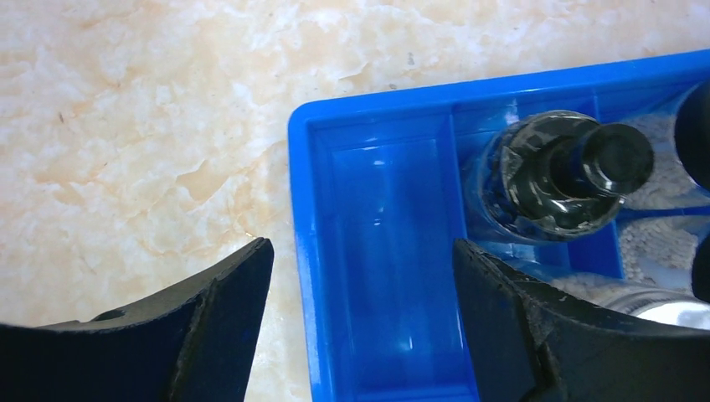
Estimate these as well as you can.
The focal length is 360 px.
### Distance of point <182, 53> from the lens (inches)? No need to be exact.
Close to 12 inches.

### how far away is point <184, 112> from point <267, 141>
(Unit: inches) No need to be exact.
My estimate is 3 inches.

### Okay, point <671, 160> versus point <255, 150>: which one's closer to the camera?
Should be point <671, 160>.

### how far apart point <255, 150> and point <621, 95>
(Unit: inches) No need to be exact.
Estimated: 10 inches.

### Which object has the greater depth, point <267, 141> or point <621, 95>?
My answer is point <267, 141>.

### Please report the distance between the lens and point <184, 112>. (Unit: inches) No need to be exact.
Somewhere near 11 inches.

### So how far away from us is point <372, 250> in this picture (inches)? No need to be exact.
Somewhere near 11 inches.

